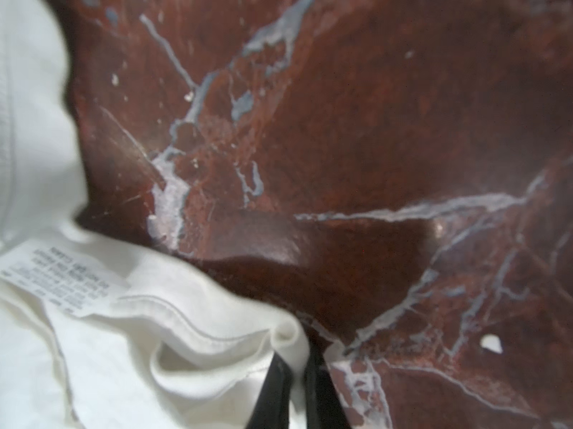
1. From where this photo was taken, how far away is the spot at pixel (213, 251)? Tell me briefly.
Maybe 8.7 cm.
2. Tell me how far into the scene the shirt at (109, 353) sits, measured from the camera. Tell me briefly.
Its depth is about 10.5 cm.
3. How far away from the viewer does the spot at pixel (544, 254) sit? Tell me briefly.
It's 6.2 cm away.
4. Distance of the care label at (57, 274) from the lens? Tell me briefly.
Depth: 7.6 cm.
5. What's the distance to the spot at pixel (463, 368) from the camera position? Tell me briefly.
About 8.1 cm.
